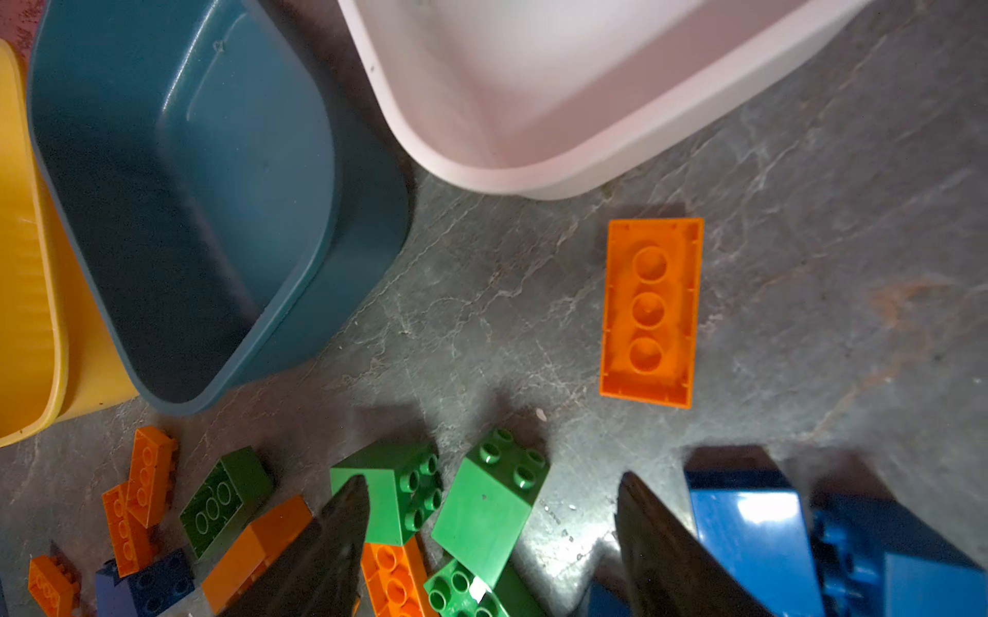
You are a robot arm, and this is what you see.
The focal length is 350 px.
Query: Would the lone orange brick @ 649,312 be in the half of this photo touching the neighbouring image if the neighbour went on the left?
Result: no
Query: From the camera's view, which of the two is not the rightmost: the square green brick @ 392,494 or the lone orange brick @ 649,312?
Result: the square green brick
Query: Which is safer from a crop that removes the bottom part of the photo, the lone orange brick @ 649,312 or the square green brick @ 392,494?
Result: the lone orange brick
